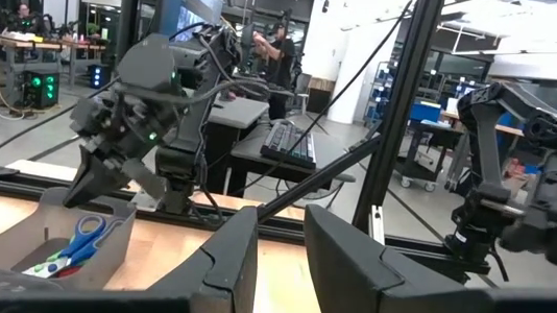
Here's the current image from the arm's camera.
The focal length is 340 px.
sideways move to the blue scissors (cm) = left 22.6
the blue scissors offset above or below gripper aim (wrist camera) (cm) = down 20.4
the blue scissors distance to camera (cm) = 46.0
